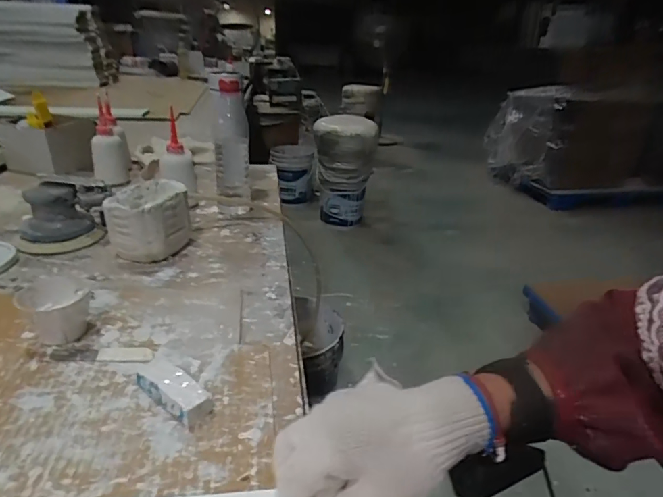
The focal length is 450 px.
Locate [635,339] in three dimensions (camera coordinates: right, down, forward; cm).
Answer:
(19.8, 5.9, 29.2)

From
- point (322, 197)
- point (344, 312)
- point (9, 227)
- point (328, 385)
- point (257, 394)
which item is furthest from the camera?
point (322, 197)

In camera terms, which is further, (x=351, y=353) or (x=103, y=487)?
(x=351, y=353)

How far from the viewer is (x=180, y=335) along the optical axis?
18.37 inches

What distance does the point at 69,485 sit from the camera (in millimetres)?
310

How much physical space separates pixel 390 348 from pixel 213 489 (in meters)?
1.570

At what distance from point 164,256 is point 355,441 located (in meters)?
0.451

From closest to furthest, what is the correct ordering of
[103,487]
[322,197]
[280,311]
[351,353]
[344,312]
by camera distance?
[103,487] < [280,311] < [351,353] < [344,312] < [322,197]

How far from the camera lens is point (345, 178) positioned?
9.236ft

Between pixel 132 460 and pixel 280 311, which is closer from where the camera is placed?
pixel 132 460

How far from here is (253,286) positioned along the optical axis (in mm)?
573

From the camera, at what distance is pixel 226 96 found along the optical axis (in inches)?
27.97

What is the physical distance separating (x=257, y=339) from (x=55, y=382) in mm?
185

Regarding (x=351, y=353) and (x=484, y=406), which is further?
(x=351, y=353)

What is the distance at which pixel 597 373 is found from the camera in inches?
11.40

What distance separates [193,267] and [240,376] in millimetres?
237

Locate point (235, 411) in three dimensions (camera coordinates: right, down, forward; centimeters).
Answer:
(-8.1, 13.7, 37.7)

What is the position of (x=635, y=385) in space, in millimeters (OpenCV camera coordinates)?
(190, 85, 280)

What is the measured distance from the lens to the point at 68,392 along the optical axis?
1.267 feet

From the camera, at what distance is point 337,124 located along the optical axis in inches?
108.36

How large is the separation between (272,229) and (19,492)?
19.47 inches

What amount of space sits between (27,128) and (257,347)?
755 mm

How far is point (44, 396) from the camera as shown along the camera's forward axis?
38.2cm
